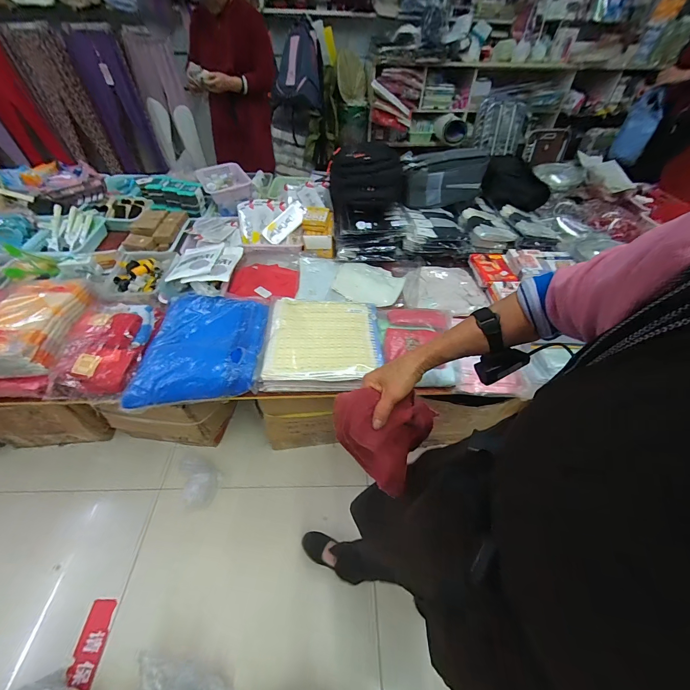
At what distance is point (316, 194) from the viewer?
1.544 m

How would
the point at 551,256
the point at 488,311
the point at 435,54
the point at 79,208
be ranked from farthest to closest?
1. the point at 435,54
2. the point at 79,208
3. the point at 551,256
4. the point at 488,311

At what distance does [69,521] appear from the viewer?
1256 millimetres

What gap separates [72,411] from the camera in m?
1.140

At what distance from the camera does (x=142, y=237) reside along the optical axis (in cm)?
131.3

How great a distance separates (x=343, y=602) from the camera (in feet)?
4.846

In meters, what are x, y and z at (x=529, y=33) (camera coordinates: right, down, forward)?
(1.121, -1.896, 1.861)

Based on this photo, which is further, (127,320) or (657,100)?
(657,100)

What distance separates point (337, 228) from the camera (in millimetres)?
1343

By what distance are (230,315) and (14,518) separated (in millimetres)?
1206

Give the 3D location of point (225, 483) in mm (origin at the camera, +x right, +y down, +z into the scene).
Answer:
(-473, 545, 1206)

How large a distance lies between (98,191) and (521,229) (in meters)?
2.056

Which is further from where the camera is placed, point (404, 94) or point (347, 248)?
point (404, 94)

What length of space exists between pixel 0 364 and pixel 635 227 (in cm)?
242.6

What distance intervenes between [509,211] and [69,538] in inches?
90.19

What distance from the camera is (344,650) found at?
1387mm

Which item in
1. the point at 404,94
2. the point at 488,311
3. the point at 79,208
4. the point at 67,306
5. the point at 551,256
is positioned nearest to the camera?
the point at 488,311

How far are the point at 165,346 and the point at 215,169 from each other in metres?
1.243

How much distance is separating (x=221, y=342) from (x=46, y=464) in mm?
1126

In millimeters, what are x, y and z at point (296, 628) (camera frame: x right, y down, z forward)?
(-218, 1282, 1382)

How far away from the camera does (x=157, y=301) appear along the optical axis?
3.606 feet

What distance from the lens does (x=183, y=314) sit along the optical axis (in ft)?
3.323

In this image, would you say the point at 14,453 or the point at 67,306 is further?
the point at 14,453
